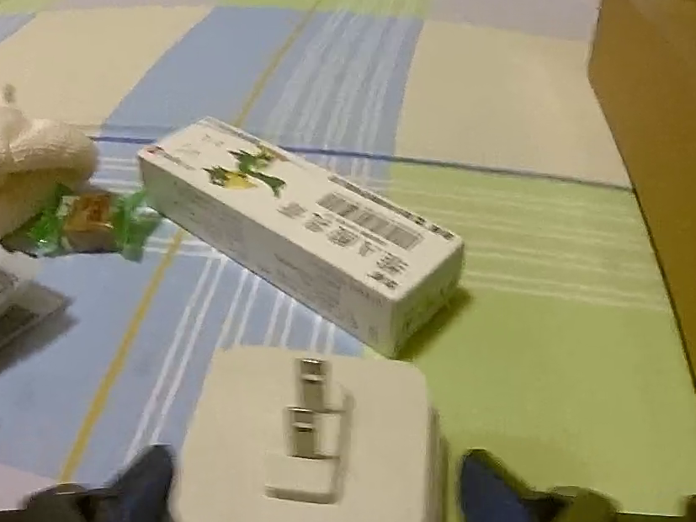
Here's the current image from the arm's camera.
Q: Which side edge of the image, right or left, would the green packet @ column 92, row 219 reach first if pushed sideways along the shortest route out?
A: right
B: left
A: B
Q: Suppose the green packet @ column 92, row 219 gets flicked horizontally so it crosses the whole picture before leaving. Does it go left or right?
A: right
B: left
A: A
